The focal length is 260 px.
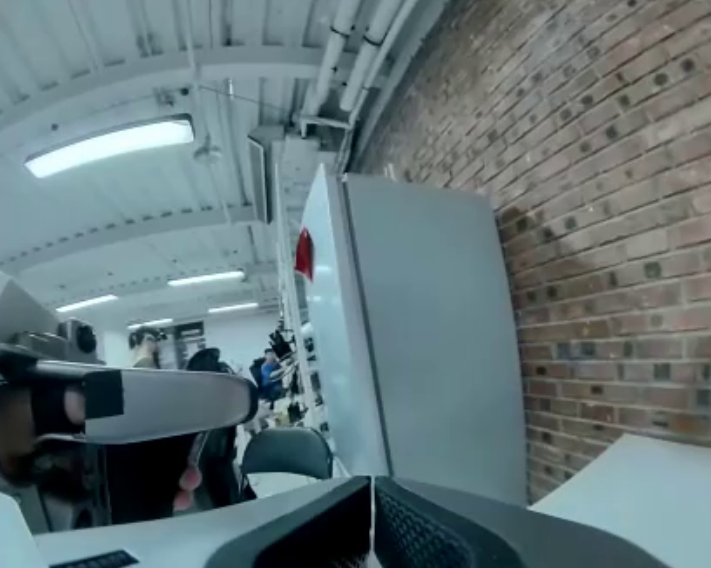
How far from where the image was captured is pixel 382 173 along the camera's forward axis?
5.652 ft

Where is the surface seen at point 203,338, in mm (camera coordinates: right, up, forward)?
(-2549, -814, 4070)

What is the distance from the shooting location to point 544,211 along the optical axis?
0.682 meters

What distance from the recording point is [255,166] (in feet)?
6.979

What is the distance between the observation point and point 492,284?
2.382 ft

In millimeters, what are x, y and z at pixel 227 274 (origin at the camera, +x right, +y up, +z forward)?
(-1934, 195, 3916)

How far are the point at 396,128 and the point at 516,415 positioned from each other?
62.33 inches

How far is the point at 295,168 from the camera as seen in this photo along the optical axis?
212.8cm

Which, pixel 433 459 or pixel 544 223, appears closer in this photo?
pixel 433 459

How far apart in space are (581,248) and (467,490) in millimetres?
741

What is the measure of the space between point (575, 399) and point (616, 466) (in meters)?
0.268

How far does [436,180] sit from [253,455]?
4.710ft

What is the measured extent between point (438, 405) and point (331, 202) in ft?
1.810

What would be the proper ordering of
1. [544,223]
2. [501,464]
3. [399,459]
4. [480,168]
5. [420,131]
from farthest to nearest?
[420,131] > [480,168] > [544,223] > [501,464] > [399,459]

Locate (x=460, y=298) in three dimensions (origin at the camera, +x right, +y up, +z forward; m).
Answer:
(0.282, -0.033, 0.679)

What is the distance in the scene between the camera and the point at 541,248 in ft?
2.293

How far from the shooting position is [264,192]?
2.433 m

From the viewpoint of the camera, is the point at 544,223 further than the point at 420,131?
No

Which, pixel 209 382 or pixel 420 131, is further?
pixel 420 131

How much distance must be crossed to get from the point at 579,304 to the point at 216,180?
2981 millimetres

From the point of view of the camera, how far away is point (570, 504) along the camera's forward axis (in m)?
0.264

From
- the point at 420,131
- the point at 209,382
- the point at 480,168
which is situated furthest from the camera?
the point at 420,131

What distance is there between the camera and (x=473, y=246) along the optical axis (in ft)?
2.420
